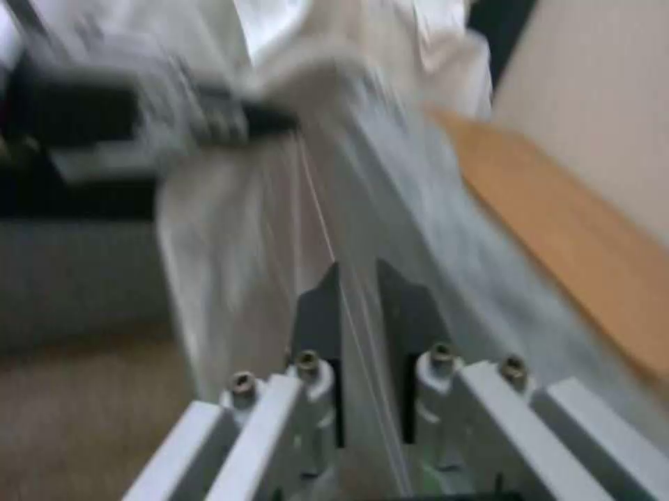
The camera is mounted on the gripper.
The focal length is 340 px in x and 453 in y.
* **viewer distance to the point at <604, 83>:** 545 mm
* **depth to the point at <596, 228>:** 423 mm
* **camera range to the point at <490, 152>:** 485 mm
* **camera-to-point at <611, 52> distance:** 537 mm
* **further back: the point at <580, 288> or the point at <458, 88>:** The point at <458, 88>
* **the point at <541, 99> depth:** 635 mm
* **true distance the point at <541, 99> to the point at <458, 88>:** 159 mm
* **dist the point at <490, 152> to the point at <604, 83>:** 247 mm
